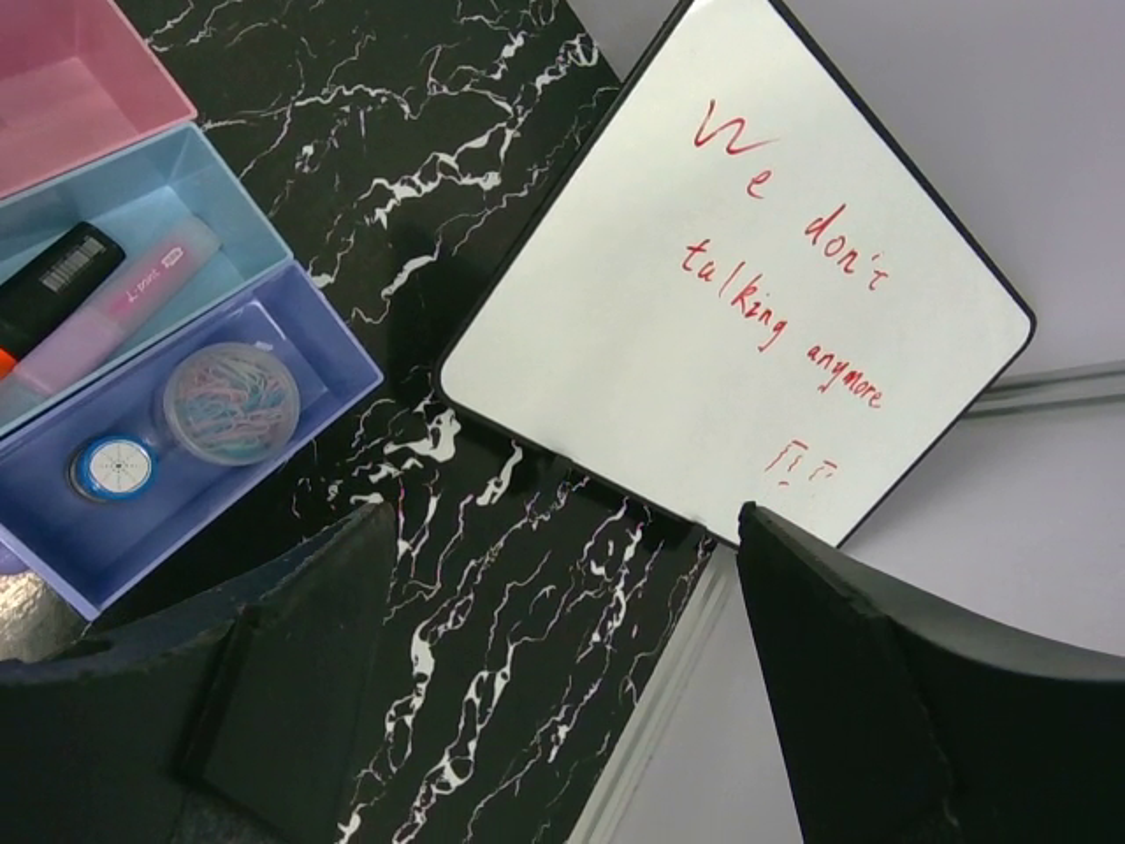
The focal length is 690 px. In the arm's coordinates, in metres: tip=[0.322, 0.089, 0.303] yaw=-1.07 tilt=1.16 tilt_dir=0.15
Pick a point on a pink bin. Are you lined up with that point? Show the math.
Pink bin: at (88, 88)
Spot straight below the gripper: (244, 537)
Error right in the picture ≈ -0.093 m
Error up in the picture ≈ 0.228 m
Picture right, in the arm's axes = (cos(yaw), sin(yaw)) = (cos(-1.07), sin(-1.07)) = (0.480, -0.877)
Picture up, in the arm's axes = (-sin(yaw), cos(yaw)) = (0.877, 0.480)
Move = error right × picture right + error up × picture up = -0.093 × (0.480, -0.877) + 0.228 × (0.877, 0.480) = (0.155, 0.191) m
Goal = tip + move = (0.322, 0.089) + (0.155, 0.191) = (0.477, 0.280) m
Distance to move = √(0.155² + 0.191²) = 0.246 m
Lined up (within 0.02 m)? 0.246 ≥ 0.02, so no
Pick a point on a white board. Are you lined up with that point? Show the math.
White board: at (744, 312)
Spot straight below the gripper: (244, 537)
Error right in the picture ≈ 0.279 m
Error up in the picture ≈ 0.151 m
Picture right, in the arm's axes = (cos(yaw), sin(yaw)) = (cos(-1.07), sin(-1.07)) = (0.480, -0.877)
Picture up, in the arm's axes = (-sin(yaw), cos(yaw)) = (0.877, 0.480)
Move = error right × picture right + error up × picture up = 0.279 × (0.480, -0.877) + 0.151 × (0.877, 0.480) = (0.266, -0.172) m
Goal = tip + move = (0.322, 0.089) + (0.266, -0.172) = (0.588, -0.083) m
Distance to move = √(0.266² + (-0.172)²) = 0.317 m
Lined up (within 0.02 m)? 0.317 ≥ 0.02, so no
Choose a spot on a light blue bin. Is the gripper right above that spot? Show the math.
Light blue bin: at (134, 192)
Spot straight below the gripper: (244, 537)
Error right in the picture ≈ -0.069 m
Error up in the picture ≈ 0.174 m
Picture right, in the arm's axes = (cos(yaw), sin(yaw)) = (cos(-1.07), sin(-1.07)) = (0.480, -0.877)
Picture up, in the arm's axes = (-sin(yaw), cos(yaw)) = (0.877, 0.480)
Move = error right × picture right + error up × picture up = -0.069 × (0.480, -0.877) + 0.174 × (0.877, 0.480) = (0.119, 0.144) m
Goal = tip + move = (0.322, 0.089) + (0.119, 0.144) = (0.441, 0.233) m
Distance to move = √(0.119² + 0.144²) = 0.187 m
Lined up (within 0.02 m)? 0.187 ≥ 0.02, so no
